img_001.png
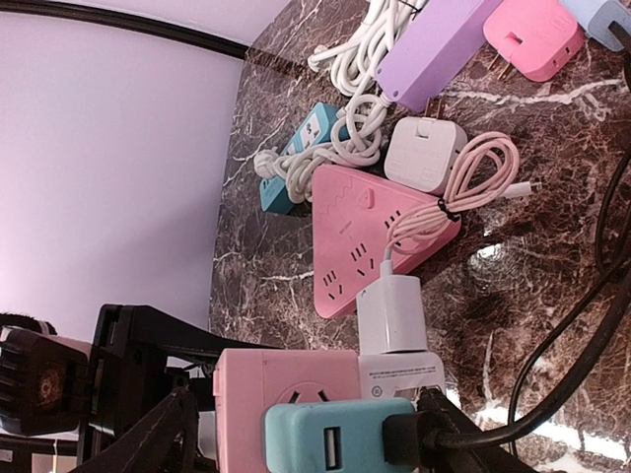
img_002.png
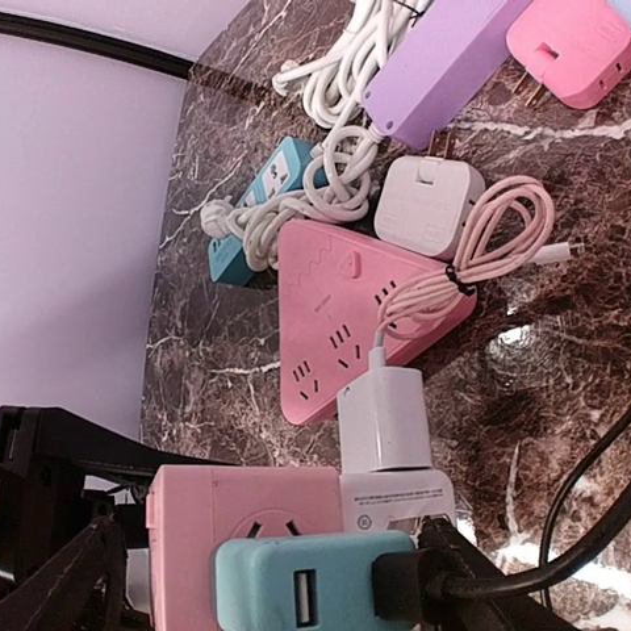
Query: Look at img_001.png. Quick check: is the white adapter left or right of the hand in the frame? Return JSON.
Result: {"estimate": "right"}
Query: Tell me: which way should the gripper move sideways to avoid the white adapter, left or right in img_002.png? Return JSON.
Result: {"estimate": "left"}
